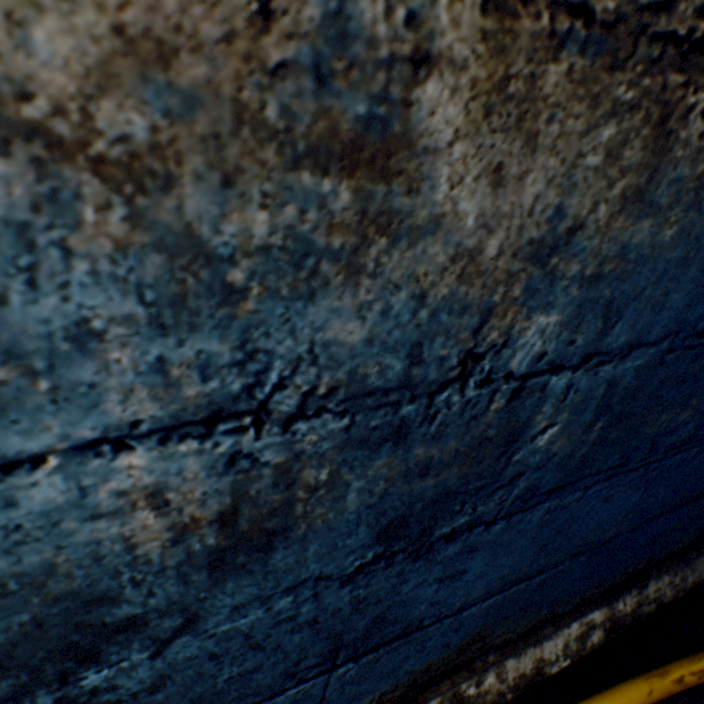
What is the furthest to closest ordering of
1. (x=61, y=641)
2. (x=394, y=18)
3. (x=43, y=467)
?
1. (x=61, y=641)
2. (x=43, y=467)
3. (x=394, y=18)

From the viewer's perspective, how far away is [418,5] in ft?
0.99

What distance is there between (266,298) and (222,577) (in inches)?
14.1

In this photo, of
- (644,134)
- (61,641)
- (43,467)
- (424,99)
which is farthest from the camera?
(61,641)

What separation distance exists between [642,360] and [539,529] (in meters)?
0.41

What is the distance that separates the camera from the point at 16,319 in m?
0.33

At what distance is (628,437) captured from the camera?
839mm

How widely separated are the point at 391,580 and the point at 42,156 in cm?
70

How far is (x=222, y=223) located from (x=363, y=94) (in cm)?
12

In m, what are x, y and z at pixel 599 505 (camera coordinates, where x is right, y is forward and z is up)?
(0.52, 1.00, -0.32)

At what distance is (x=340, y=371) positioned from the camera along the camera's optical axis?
458mm

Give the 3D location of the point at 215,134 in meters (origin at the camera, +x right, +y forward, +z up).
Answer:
(-0.08, 0.31, 0.12)

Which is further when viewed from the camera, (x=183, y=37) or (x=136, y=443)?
(x=136, y=443)

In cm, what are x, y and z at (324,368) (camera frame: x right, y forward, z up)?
(-2, 45, -2)

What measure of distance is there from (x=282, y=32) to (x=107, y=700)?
729 mm

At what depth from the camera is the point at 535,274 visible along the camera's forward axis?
19.1 inches

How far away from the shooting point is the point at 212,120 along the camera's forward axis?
0.98 feet

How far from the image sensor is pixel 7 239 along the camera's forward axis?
0.30 meters

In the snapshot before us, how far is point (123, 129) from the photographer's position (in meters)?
0.29

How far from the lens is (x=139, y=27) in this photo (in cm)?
26

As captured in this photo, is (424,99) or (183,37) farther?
(424,99)

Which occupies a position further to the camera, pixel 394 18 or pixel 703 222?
pixel 703 222
